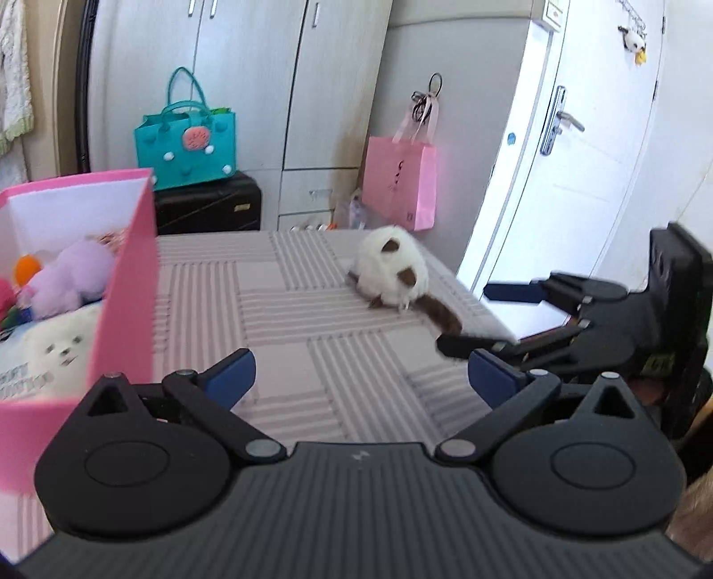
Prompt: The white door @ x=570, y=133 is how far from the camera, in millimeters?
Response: 805 mm

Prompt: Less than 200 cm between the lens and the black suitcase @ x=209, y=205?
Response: yes

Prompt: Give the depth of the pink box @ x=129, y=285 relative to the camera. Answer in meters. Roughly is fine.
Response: 0.18 m

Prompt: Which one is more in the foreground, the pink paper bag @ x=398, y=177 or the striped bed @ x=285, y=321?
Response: the striped bed

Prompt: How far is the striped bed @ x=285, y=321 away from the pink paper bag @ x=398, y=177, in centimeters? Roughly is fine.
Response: 83 cm

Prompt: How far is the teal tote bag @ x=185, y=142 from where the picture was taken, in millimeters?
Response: 754 mm

